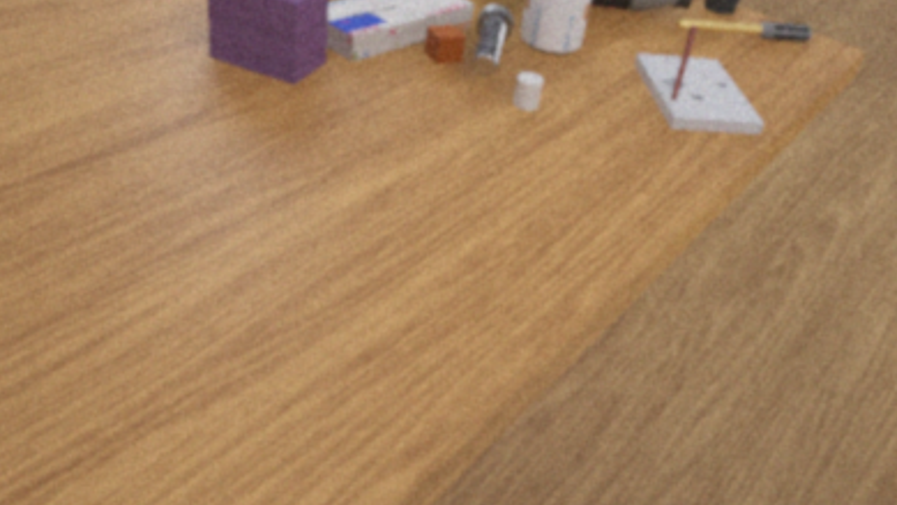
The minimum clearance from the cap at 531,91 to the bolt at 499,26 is 24 millimetres.
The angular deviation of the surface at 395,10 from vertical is 89°.
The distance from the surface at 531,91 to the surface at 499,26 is 96 millimetres.
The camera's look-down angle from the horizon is 37°.
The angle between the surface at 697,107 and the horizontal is 1°.
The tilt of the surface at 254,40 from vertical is 0°.
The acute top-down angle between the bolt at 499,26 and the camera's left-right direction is 82°.
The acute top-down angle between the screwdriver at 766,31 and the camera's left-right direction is 6°.
